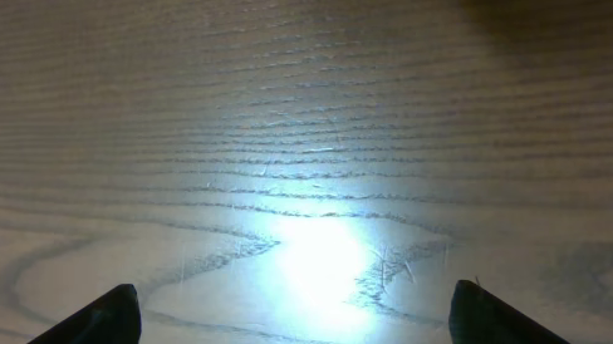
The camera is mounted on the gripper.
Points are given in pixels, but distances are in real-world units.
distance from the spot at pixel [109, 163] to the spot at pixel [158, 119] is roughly 41 mm
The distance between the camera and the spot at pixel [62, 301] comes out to 255 mm.
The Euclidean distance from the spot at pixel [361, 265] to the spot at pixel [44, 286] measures 202 mm.
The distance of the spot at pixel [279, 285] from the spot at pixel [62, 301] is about 147 mm.
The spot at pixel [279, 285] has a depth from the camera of 222 mm.
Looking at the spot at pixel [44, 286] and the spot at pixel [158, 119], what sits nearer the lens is the spot at pixel [158, 119].
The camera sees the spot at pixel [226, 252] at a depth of 221 mm.
